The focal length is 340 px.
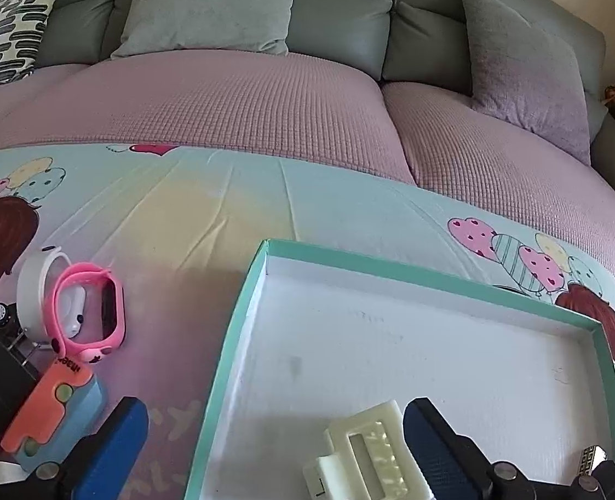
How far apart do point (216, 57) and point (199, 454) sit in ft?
2.17

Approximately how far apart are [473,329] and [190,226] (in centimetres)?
21.5

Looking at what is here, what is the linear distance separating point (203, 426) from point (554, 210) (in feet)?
1.68

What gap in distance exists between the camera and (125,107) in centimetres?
39.9

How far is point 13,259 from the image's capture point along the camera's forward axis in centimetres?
18.9

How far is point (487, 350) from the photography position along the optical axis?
0.20 m

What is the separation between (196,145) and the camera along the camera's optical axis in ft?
1.17

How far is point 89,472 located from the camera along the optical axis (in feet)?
0.19

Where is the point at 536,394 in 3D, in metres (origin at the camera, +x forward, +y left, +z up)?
(0.181, -0.166, -0.091)

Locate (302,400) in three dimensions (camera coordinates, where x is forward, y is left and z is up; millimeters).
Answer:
(161, 2, -77)

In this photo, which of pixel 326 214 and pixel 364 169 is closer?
pixel 326 214

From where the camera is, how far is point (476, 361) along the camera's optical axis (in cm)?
19.3

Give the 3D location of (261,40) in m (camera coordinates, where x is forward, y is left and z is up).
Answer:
(0.620, 0.083, 0.458)

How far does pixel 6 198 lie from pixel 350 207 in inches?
13.12

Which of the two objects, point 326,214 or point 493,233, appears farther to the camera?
point 493,233

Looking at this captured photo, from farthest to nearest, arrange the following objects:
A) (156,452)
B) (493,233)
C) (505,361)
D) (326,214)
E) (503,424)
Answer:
(493,233) > (326,214) > (505,361) > (503,424) > (156,452)

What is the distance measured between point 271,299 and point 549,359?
8.60 inches

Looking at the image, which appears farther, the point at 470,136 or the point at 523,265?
the point at 470,136

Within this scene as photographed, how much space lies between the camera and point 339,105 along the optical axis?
0.47m

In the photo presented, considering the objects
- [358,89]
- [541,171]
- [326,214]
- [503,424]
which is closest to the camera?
[503,424]

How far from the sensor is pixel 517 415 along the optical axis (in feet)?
0.55

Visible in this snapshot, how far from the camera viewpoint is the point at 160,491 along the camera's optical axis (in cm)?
11.9

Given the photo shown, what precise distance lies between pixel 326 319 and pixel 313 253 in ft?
0.13
